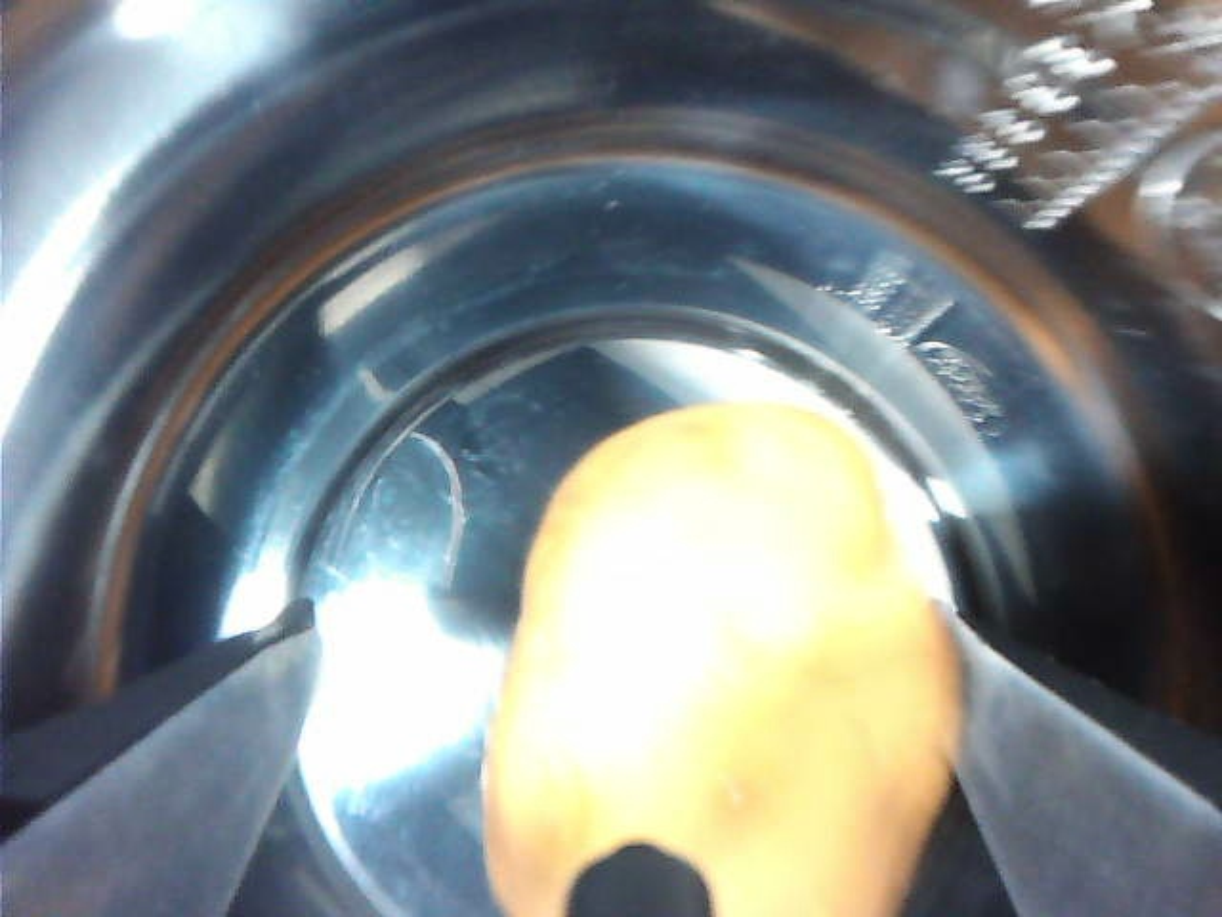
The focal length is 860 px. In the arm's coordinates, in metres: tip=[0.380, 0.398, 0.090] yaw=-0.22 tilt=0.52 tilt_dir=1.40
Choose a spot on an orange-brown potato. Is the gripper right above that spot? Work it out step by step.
Orange-brown potato: at (732, 692)
Going straight down, the gripper lands at: (625, 622)
Gap right in the picture ≈ 0.012 m
Gap up in the picture ≈ -0.005 m
Picture right, in the arm's axes = (cos(yaw), sin(yaw)) = (cos(-0.22), sin(-0.22)) = (0.976, -0.218)
Picture up, in the arm's axes = (-sin(yaw), cos(yaw)) = (0.218, 0.976)
Move = gap right × picture right + gap up × picture up = 0.012 × (0.976, -0.218) + (-0.005) × (0.218, 0.976) = (0.011, -0.007) m
New position = tip + move = (0.380, 0.398) + (0.011, -0.007) = (0.391, 0.391) m
Length of the move = √(0.011² + (-0.007)²) = 0.013 m
Lined up (within 0.02 m)? 0.013 < 0.02, so yes
